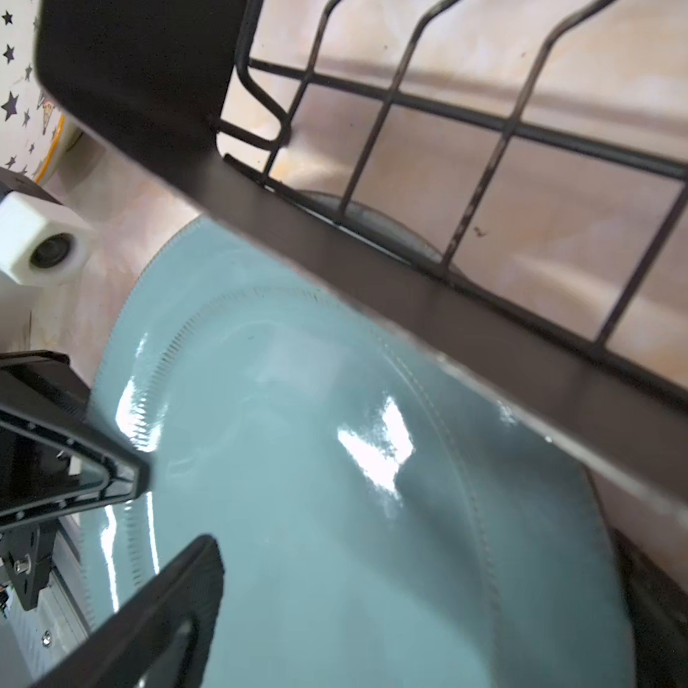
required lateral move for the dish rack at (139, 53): left
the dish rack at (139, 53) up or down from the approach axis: up
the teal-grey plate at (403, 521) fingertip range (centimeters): 2
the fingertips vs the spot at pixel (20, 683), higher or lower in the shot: higher
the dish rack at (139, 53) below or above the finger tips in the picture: above
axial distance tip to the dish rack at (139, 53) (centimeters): 8
